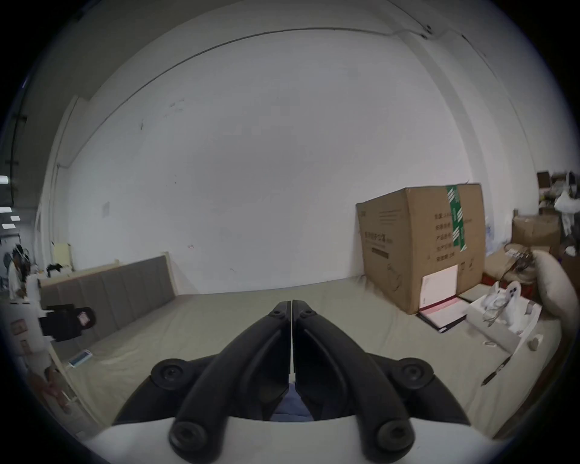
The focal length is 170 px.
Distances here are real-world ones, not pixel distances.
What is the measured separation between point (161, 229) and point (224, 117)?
1.086 meters

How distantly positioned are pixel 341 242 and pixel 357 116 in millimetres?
997

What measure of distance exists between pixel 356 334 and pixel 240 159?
1.257 metres

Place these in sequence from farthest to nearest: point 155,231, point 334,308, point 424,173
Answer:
point 155,231 → point 424,173 → point 334,308

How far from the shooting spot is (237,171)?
115.9cm

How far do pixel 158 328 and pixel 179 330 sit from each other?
161mm

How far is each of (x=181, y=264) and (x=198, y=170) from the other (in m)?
0.771

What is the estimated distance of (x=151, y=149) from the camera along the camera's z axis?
1193 mm

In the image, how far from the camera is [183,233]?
47.24 inches

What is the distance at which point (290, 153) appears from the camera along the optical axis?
1135 millimetres

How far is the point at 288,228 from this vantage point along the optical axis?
1157mm

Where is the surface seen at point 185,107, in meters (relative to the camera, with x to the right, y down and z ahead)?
(-1.005, -1.210, 1.164)

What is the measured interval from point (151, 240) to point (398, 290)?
6.034 feet

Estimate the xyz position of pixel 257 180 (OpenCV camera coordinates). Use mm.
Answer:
(-225, -360, 1155)

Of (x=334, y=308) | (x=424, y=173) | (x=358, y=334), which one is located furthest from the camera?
(x=424, y=173)

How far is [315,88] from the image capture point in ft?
3.566

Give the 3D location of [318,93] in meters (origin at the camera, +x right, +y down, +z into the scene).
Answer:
(0.234, -1.127, 1.089)

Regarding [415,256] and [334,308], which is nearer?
[415,256]

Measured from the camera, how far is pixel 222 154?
45.68 inches

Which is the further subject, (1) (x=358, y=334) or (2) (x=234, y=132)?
(2) (x=234, y=132)

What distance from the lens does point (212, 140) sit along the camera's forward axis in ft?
3.807

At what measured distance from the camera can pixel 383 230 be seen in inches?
29.68
